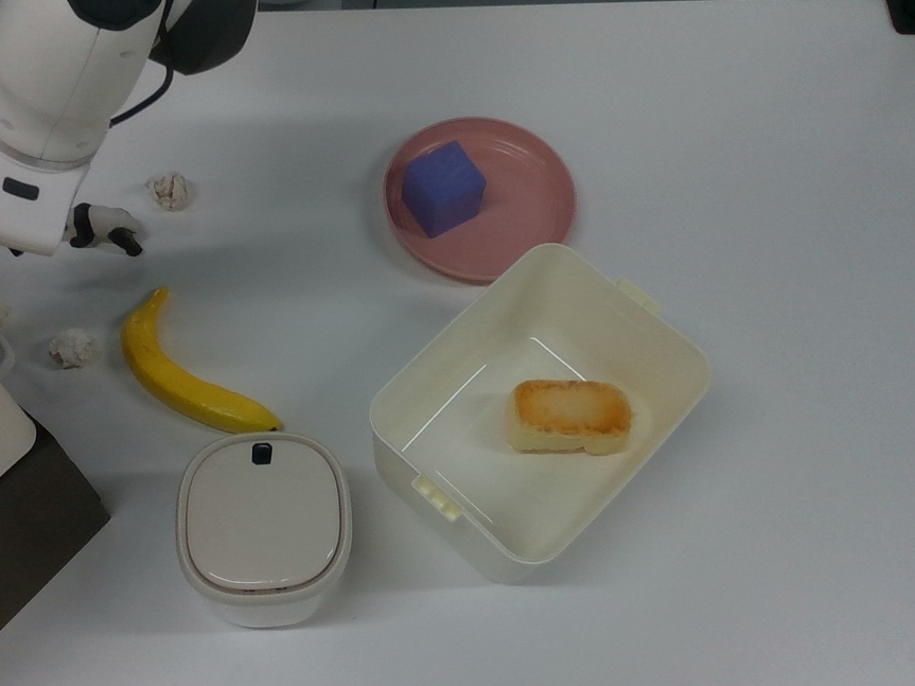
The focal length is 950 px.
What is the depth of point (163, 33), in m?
0.62
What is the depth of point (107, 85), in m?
0.55
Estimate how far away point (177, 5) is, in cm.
60.8
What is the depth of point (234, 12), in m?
0.62
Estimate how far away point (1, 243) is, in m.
0.60
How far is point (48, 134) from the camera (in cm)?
57.8
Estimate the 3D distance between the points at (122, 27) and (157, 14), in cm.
2.5
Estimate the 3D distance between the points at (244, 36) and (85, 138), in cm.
13.7
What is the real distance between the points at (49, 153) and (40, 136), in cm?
1.4
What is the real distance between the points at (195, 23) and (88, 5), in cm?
12.3
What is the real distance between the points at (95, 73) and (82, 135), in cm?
6.6
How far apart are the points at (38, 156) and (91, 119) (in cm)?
4.7
